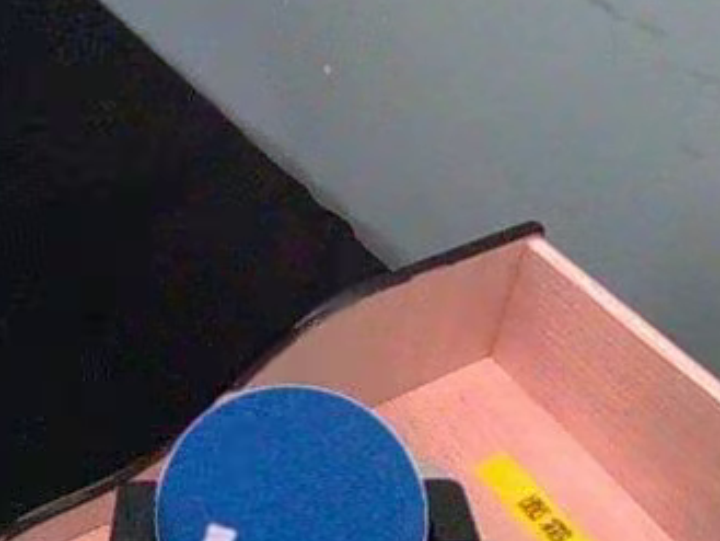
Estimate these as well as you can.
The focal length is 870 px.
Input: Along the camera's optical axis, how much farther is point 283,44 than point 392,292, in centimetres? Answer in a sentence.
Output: The front-to-back separation from point 392,292 back to point 283,44 is 24.4 centimetres.
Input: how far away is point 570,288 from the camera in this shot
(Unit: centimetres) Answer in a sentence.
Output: The estimated depth of point 570,288 from the camera is 27.0 centimetres.
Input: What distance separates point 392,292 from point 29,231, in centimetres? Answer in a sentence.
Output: Measured point to point, point 392,292 and point 29,231 are 28.1 centimetres apart.
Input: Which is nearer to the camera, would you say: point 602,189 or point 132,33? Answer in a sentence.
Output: The nearer to the camera, of point 602,189 and point 132,33, is point 602,189.
